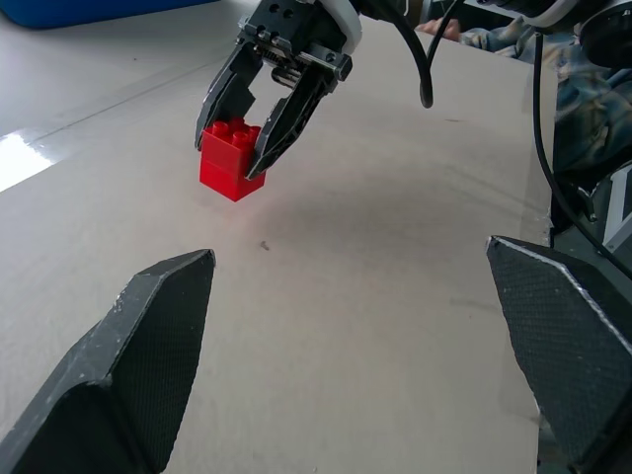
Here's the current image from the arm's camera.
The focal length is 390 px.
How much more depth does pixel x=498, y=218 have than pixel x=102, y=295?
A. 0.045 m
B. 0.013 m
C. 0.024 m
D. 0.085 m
D. 0.085 m
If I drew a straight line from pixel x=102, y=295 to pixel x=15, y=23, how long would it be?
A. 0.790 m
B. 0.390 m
B. 0.390 m
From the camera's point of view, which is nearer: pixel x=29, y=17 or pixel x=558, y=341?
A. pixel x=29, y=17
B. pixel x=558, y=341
B. pixel x=558, y=341
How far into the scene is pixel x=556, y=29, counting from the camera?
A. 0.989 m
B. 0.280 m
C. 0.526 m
B. 0.280 m
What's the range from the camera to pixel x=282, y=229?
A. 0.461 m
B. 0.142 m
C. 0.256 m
C. 0.256 m
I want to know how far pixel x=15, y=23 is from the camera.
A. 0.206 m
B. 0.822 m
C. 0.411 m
C. 0.411 m
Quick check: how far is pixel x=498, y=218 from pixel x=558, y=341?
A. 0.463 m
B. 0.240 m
B. 0.240 m
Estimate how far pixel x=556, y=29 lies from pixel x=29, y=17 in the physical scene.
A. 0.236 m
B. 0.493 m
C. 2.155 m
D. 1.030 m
B. 0.493 m
